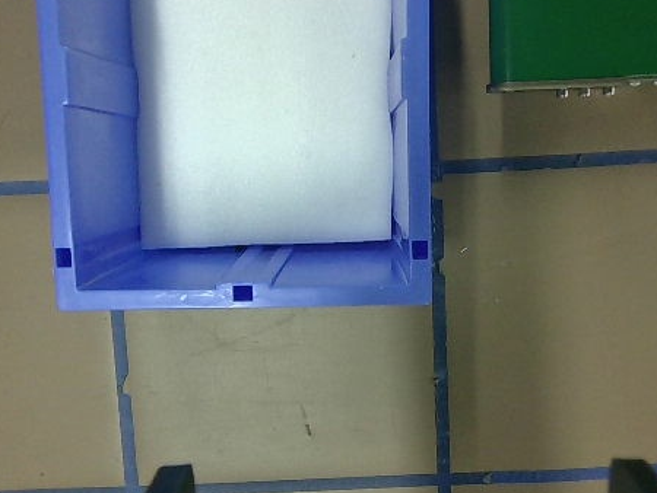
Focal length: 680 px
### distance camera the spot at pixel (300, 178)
Close to 18.0 in.

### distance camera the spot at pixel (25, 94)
Close to 19.4 in.

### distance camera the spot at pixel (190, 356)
Close to 20.3 in.

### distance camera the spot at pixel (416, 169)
Close to 14.2 in.

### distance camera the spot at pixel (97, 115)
Close to 15.7 in.

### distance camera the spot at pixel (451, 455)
Close to 20.3 in.

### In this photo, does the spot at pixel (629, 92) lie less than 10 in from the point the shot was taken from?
no

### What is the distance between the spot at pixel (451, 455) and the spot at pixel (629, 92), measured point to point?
11.7 in

